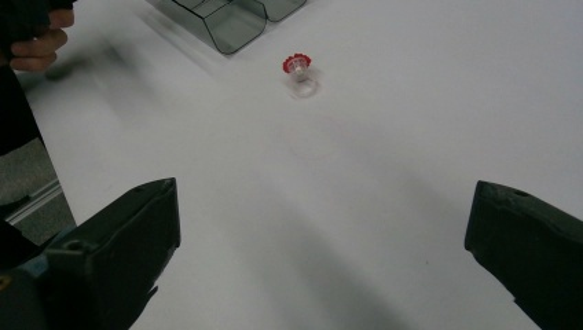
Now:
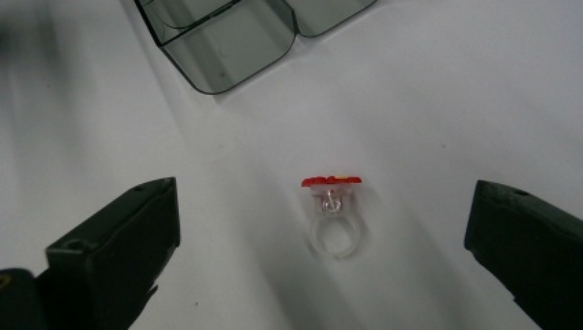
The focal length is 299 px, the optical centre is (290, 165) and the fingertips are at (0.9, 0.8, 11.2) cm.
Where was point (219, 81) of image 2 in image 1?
[228, 46]
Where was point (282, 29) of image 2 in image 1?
[257, 18]
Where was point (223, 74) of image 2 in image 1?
[229, 43]
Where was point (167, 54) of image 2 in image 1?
[203, 25]
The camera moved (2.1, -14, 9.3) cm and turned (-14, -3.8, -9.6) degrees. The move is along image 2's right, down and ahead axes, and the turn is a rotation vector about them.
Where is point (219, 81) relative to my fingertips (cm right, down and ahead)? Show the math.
Match in image 1: (228, 46)
Lens distortion: small
Corrected for the turn = (228, 46) rotated by (14, 3.8, 9.6) degrees = (271, -57)
Parallax in y = -57 - 81 = -138 px
Pixels from centre = -57 - 165 = -222 px
Depth = (focal length * move down - pixels from centre * move ahead) / parallax = (299 * (-14) - (-222) * 9.3) / (-138) = (-4186 - (-2064.6)) / (-138) = -2121.4 / (-138) = 15.4 cm
Right of the camera = (x - centre x) * depth / focal length = (219 - 290) * 15.4 / 299 = -3.7 cm
Down from the camera = (y - centre y) * depth / focal length = (81 - 165) * 15.4 / 299 = -4.3 cm
Offset = (right, down, depth) - fingertips = (-3.7, -4.3, 15.4) - (0.9, 0.8, 11.2) = (-4.6, -5.1, 4.2) cm
Would the fingertips close on that exact spot? no
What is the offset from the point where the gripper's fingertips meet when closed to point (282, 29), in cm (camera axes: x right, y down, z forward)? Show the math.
Match in image 1: (257, 18)
Lens distortion: small
Corrected for the turn = (257, 18) rotated by (14, 3.8, 9.6) degrees = (309, -89)
Parallax in y = -89 - 29 = -118 px
Pixels from centre = -89 - 165 = -254 px
Depth = (focal length * move down - pixels from centre * move ahead) / parallax = (299 * (-14) - (-254) * 9.3) / (-118) = (-4186 - (-2362.2)) / (-118) = -1823.8 / (-118) = 15.5 cm
Right of the camera = (x - centre x) * depth / focal length = (282 - 290) * 15.5 / 299 = -0.4 cm
Down from the camera = (y - centre y) * depth / focal length = (29 - 165) * 15.5 / 299 = -7.1 cm
Offset = (right, down, depth) - fingertips = (-0.4, -7.1, 15.5) - (0.9, 0.8, 11.2) = (-1.3, -7.9, 4.3) cm
Would the fingertips close on that exact spot? no
